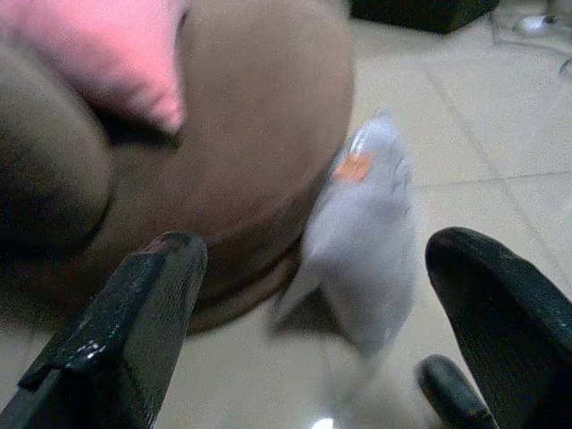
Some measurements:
What's the z-distance of pixel <219, 246> from the camera?
[A] 0.31 metres [B] 0.49 metres [C] 1.17 metres [D] 0.75 metres
Answer: [B]
Checking: how far is pixel <363, 180> from pixel <43, 29>?
[A] 0.21 metres [B] 0.11 metres [C] 0.41 metres [D] 0.78 metres
Answer: [C]
Pixel <201, 101> or pixel <481, 151>: which one is nearer the camera?
[A] pixel <201, 101> [B] pixel <481, 151>
Answer: [A]
Could you estimate how far pixel <43, 29> is from the camera?
[A] 0.72 metres [B] 0.37 metres
Answer: [B]
Need to know the nearer one: pixel <363, 180> or pixel <53, 224>.
[A] pixel <363, 180> [B] pixel <53, 224>
Answer: [B]
Quick one: depth of pixel <522, 268>?
[A] 0.33 metres [B] 0.07 metres [C] 0.16 metres
Answer: [B]
need distance pixel <522, 268> to pixel <219, 246>
[A] 0.44 metres [B] 0.29 metres [C] 0.13 metres [D] 0.20 metres
Answer: [A]
